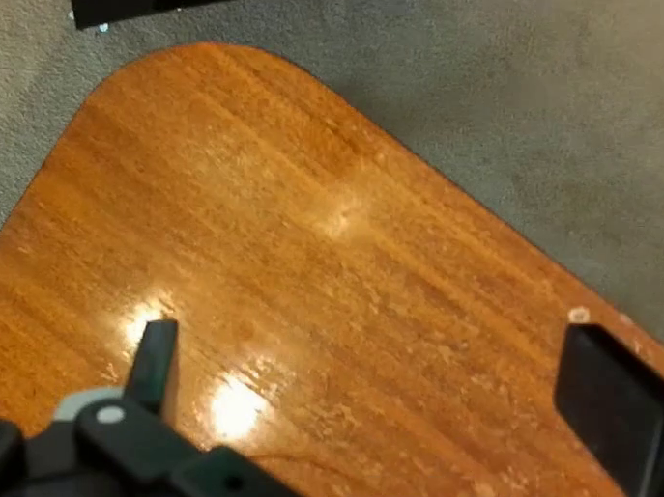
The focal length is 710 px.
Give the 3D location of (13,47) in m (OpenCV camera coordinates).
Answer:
(-0.601, -0.381, 1.283)

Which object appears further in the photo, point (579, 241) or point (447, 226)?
point (579, 241)

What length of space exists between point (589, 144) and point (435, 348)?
2.817 ft

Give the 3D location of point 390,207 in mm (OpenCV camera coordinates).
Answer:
(44, -32, 561)

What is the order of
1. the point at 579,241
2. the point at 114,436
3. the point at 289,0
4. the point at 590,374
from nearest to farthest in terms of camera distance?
1. the point at 114,436
2. the point at 590,374
3. the point at 289,0
4. the point at 579,241

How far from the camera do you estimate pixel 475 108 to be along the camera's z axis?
1.306 meters

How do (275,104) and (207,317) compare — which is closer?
(275,104)

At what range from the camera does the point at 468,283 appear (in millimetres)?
573

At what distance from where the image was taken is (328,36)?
4.195 ft

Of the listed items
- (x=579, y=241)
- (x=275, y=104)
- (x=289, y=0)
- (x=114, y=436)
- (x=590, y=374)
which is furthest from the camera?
(x=579, y=241)

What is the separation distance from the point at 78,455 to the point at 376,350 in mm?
490

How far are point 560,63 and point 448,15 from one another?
206 millimetres

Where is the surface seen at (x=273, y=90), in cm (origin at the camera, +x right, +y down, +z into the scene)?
(-4.6, -12.1, 54.3)

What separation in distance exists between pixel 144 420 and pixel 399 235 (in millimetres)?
464

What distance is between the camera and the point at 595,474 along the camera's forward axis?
607 mm

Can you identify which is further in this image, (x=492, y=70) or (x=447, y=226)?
(x=492, y=70)

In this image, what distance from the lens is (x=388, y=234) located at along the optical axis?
565 millimetres

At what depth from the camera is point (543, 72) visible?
4.241 ft

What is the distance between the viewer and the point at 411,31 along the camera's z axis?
1277 millimetres

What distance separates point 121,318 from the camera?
585mm

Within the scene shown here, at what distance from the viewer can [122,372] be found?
0.596 meters

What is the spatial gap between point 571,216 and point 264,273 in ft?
2.992

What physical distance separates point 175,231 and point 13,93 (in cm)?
92.7
